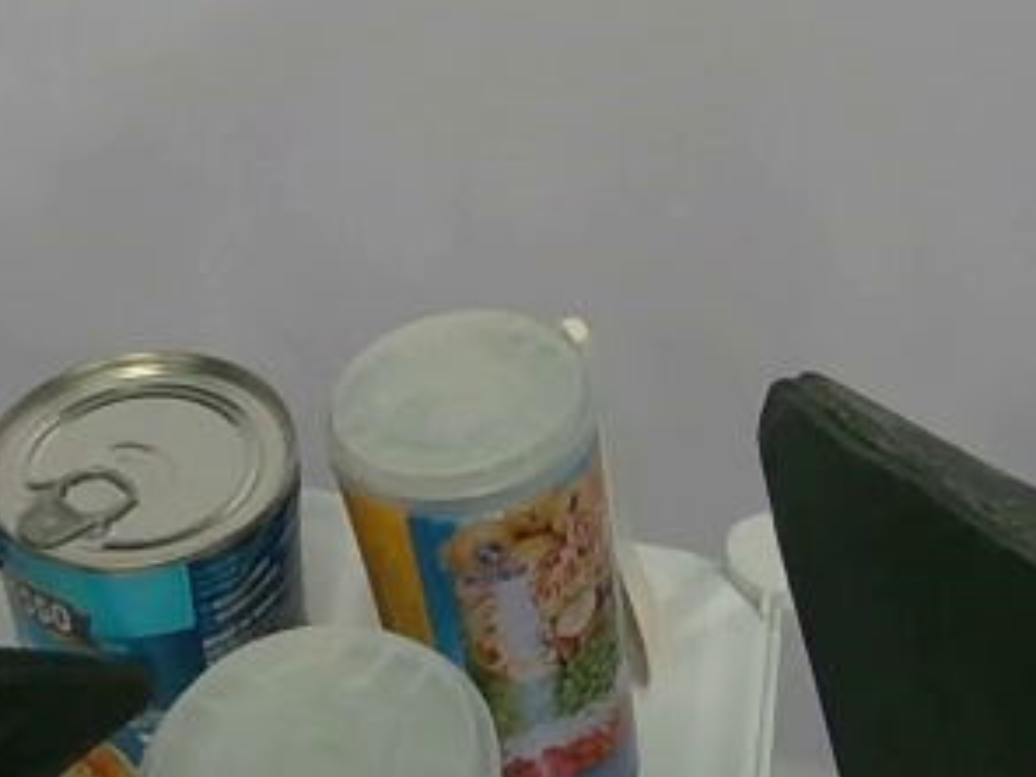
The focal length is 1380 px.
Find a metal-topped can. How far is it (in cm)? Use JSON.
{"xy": [138, 470], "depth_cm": 35.7}
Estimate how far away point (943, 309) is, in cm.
55.4
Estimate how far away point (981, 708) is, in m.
0.096
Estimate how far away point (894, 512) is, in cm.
11.2
